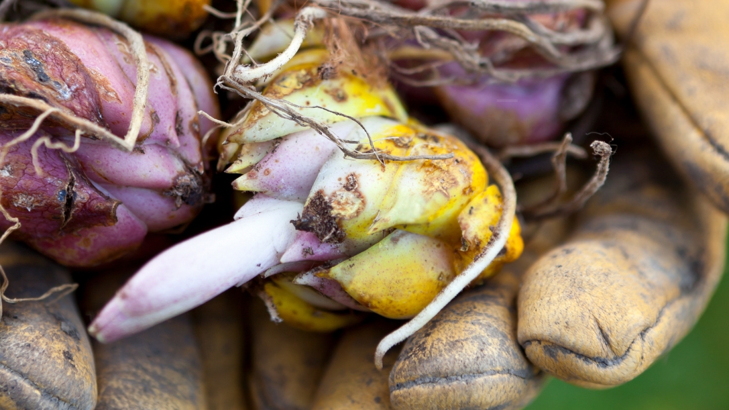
<question>Quick check: width of the thin white root at (459, 278)?</question>
<answer>roughly 0.1 in</answer>
<question>If you measured from the camera, would the leather work glove at (647, 199) or the thin white root at (459, 278) be closer?</question>
<answer>the thin white root</answer>
